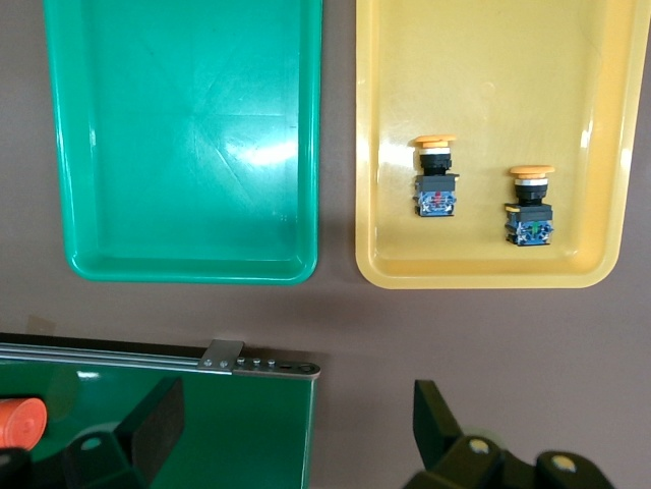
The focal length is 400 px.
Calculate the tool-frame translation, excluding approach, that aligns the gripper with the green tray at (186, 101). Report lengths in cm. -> 12.8 left and 17.6 up
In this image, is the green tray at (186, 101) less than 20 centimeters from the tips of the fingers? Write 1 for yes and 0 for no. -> 0
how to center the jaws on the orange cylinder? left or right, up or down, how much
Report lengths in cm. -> 26.0 left and 11.4 down
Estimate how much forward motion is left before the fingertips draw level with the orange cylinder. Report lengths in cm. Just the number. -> 17.6
